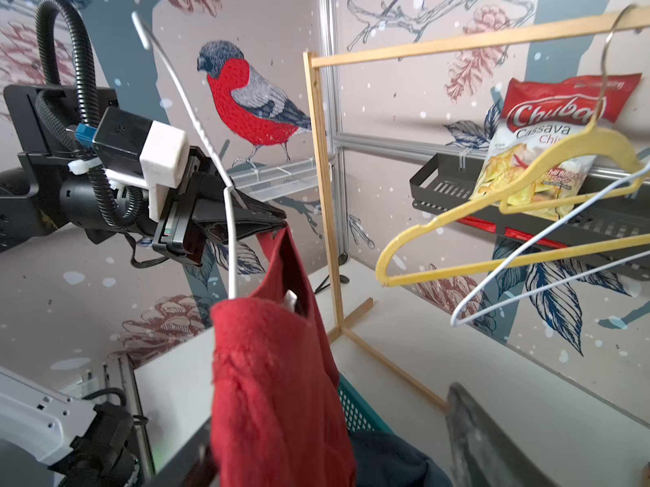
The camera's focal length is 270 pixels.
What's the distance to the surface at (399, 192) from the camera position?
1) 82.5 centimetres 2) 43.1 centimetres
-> 1
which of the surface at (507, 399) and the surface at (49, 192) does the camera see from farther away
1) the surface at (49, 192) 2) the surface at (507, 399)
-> 2
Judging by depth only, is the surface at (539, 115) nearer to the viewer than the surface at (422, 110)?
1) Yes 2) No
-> 1
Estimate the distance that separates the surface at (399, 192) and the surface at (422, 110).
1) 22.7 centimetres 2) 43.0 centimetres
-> 1
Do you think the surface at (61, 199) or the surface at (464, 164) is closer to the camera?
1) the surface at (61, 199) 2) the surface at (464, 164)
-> 1
